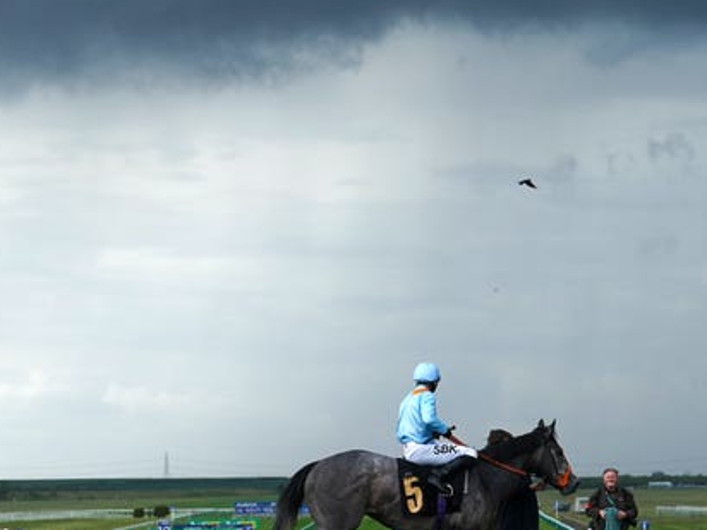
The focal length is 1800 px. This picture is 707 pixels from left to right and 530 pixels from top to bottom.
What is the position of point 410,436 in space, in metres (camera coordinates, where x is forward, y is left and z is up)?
(18.28, -0.58, -1.74)

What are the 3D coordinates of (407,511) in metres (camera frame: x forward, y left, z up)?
(18.19, -0.55, -2.49)

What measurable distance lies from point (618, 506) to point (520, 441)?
23.5 feet

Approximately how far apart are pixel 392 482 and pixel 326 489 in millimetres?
661

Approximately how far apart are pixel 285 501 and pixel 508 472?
241 centimetres

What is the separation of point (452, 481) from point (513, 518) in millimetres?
1734

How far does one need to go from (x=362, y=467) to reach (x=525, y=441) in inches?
78.8

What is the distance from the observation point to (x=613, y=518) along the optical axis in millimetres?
25620

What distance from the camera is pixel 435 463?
18.2 m

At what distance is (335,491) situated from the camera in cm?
1809

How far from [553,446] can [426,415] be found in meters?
1.89

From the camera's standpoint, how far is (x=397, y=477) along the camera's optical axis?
59.6 ft

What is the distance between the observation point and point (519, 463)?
62.6ft

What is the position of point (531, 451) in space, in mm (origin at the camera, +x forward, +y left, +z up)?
(19150, -1889, -1992)

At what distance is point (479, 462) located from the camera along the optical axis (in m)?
18.9

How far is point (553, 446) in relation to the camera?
758 inches

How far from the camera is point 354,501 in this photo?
18.1m

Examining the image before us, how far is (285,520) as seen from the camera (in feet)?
60.3
